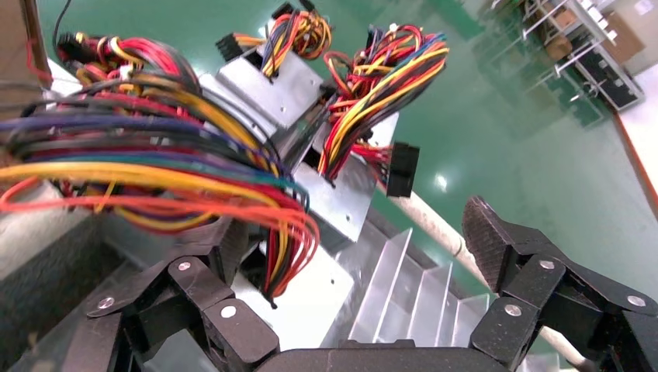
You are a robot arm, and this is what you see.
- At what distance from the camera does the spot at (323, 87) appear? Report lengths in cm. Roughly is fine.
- about 29 centimetres
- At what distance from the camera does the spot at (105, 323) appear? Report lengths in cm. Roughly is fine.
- about 8 centimetres
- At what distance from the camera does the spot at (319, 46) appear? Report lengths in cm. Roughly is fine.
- about 36 centimetres
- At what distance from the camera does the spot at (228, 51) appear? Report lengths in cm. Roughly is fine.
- about 31 centimetres
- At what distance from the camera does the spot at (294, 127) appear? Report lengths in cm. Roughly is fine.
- about 25 centimetres
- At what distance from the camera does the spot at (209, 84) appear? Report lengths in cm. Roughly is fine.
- about 22 centimetres
